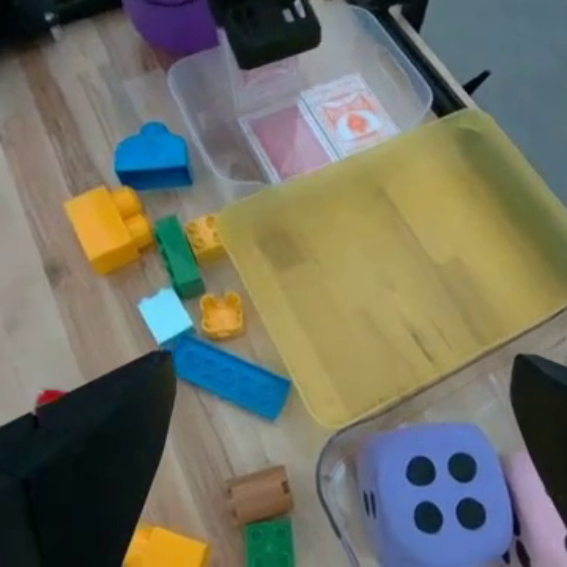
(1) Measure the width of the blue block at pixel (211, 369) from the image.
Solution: About 0.032 m across.
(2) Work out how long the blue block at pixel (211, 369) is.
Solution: Roughly 0.096 m.
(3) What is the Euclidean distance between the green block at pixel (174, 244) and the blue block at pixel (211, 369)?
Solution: Just about 0.106 m.
